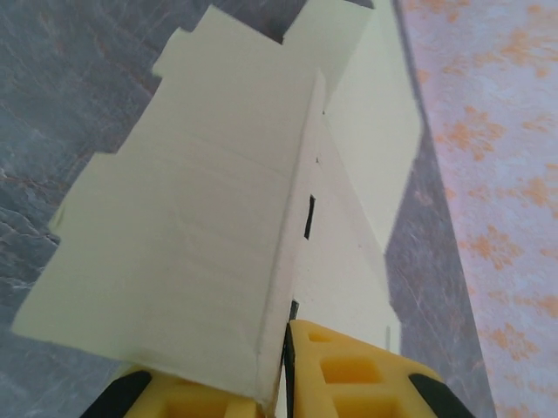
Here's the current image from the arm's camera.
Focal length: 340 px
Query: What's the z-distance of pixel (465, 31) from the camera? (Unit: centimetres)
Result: 32.5 cm
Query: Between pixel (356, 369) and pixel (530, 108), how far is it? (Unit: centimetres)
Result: 35.4 cm
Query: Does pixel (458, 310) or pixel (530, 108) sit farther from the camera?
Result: pixel (458, 310)
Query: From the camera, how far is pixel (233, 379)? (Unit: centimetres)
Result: 6.1 cm
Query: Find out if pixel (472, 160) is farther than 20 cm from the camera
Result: yes
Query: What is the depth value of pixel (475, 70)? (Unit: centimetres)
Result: 33.4 cm
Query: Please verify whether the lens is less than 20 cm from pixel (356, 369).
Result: yes
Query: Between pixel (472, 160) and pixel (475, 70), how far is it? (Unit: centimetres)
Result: 9.5 cm
